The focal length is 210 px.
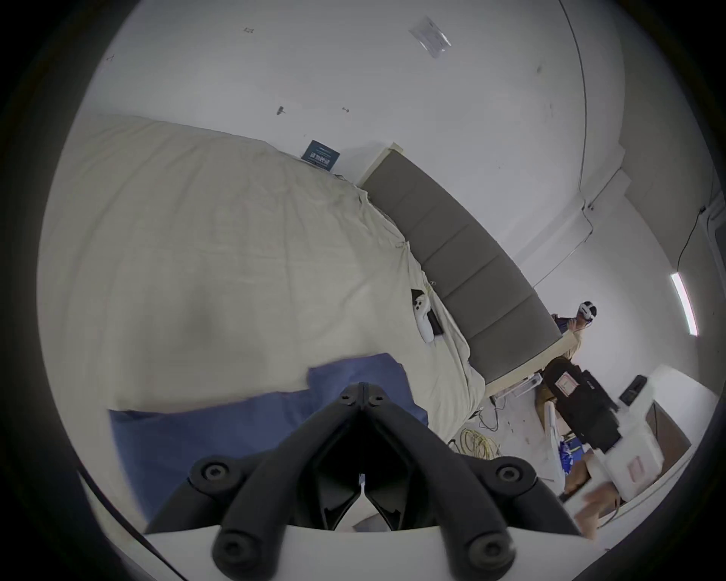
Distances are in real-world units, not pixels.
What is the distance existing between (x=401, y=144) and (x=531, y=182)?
184.1 cm

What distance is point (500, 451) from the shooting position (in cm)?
124.4

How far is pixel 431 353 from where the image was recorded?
1.727 ft

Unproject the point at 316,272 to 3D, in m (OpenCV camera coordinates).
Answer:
(-0.099, -0.038, 0.437)

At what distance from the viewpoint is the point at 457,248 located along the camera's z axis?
68.3cm

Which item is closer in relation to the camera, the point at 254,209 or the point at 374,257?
the point at 254,209

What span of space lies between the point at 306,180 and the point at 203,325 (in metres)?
0.68

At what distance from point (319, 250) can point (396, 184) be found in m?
0.64

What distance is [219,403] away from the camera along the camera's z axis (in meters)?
0.19

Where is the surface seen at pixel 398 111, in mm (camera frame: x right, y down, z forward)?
(180, -943, 857)

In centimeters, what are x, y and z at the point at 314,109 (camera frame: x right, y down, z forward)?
(-22.6, -82.5, 72.4)

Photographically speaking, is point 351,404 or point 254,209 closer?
point 351,404

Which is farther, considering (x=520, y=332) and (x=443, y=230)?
(x=443, y=230)

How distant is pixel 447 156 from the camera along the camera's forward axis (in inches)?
47.69

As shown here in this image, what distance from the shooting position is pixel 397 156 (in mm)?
932

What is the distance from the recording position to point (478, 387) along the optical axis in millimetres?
542

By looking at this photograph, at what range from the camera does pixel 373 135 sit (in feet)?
3.10

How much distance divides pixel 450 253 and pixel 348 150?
2.542 ft

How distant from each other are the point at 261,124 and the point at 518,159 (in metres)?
2.05

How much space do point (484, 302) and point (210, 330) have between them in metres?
0.69

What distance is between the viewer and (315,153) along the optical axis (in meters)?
0.92

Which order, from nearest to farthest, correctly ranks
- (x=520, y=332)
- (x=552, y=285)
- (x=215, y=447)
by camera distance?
(x=215, y=447) → (x=520, y=332) → (x=552, y=285)

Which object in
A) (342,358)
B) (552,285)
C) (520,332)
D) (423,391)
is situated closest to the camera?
(342,358)
